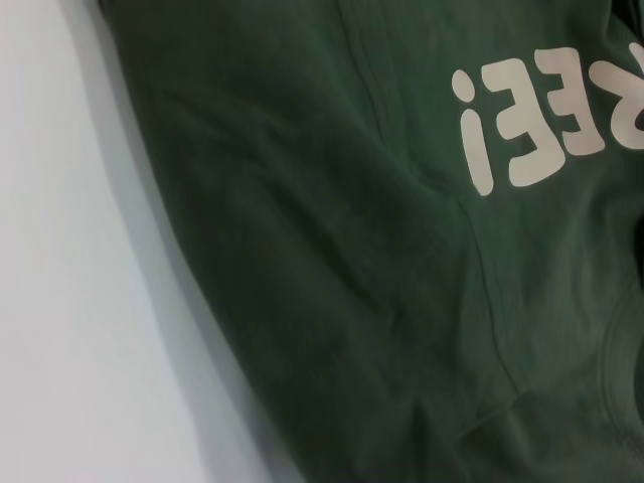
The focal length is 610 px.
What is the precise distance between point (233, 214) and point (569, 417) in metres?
0.16

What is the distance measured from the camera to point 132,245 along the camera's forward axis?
16.4 centimetres

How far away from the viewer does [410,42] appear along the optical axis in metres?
0.23

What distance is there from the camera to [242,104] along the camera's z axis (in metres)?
0.17

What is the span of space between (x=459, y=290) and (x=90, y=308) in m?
0.12

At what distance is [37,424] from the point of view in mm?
145

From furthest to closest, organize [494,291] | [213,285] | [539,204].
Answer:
[539,204] > [494,291] > [213,285]

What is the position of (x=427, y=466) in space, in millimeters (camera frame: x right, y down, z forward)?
(36, 71, 200)

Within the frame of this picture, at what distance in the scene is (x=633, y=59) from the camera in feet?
0.94

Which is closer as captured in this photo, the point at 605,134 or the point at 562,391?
the point at 562,391

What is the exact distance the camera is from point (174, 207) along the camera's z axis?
0.559ft

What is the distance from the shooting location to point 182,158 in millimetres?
167

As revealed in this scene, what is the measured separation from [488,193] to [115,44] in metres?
0.15

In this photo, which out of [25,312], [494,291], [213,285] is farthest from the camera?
[494,291]

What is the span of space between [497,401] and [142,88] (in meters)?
0.16

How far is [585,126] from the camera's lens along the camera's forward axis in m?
0.29

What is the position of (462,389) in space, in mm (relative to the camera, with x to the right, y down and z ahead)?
(50, 49, 208)

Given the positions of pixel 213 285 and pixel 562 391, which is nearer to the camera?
pixel 213 285

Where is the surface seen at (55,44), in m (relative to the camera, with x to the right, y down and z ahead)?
(-0.068, -0.052, 0.161)

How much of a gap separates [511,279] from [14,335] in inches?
6.49

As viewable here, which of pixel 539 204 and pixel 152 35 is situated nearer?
pixel 152 35

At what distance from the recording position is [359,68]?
20.7 cm

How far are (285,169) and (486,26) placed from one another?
14.2 centimetres
